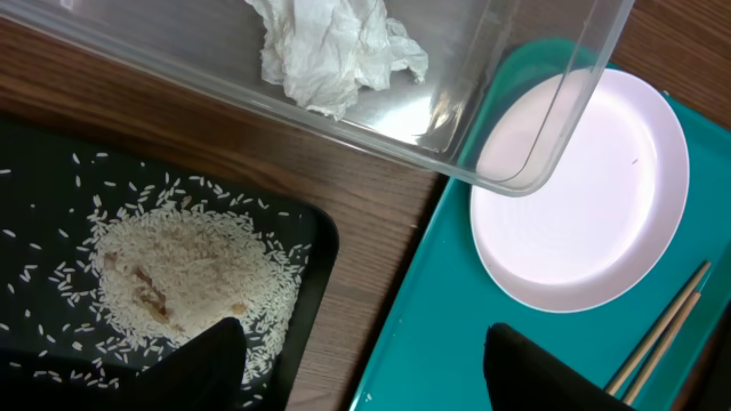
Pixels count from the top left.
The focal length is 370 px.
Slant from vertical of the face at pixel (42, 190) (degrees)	89
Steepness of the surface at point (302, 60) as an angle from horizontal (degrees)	3
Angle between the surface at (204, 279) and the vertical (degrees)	89
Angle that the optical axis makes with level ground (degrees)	74
